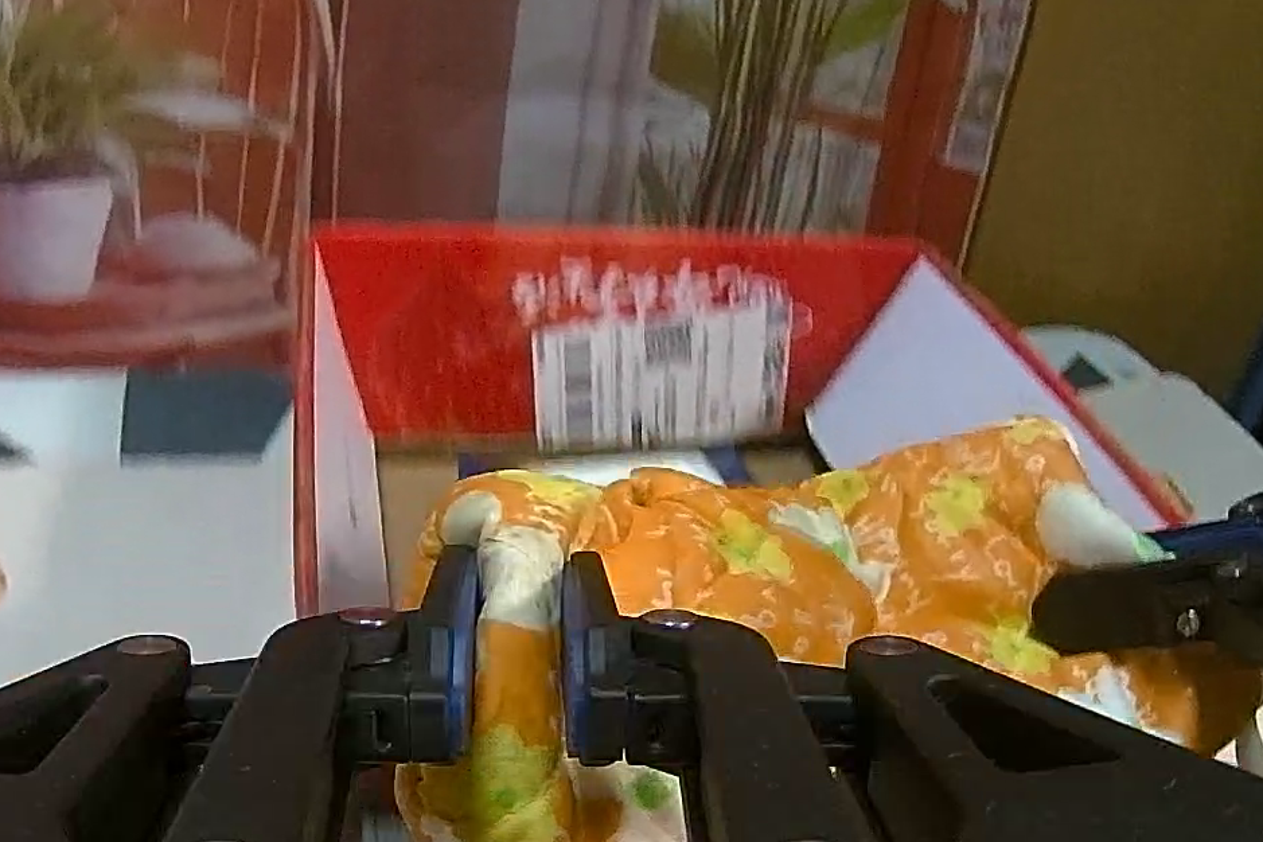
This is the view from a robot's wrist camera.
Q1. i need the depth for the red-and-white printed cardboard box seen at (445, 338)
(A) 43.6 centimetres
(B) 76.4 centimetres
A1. A

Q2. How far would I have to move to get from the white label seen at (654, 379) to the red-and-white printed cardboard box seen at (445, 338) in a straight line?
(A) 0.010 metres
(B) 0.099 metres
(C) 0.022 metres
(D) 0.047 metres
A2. B

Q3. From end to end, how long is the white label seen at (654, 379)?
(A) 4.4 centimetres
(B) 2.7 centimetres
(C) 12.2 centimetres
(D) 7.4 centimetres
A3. C

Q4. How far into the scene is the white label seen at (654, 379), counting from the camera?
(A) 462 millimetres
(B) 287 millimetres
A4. A

